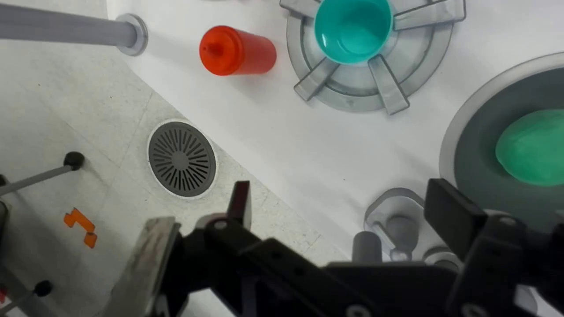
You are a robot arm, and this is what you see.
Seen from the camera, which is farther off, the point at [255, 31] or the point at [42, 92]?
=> The point at [42, 92].
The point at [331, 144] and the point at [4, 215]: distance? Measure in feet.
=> Roughly 6.8 feet.
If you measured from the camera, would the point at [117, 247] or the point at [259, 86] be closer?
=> The point at [259, 86].
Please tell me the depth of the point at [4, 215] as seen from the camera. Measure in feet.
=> Roughly 5.6 feet.
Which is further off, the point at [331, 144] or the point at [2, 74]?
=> The point at [2, 74].
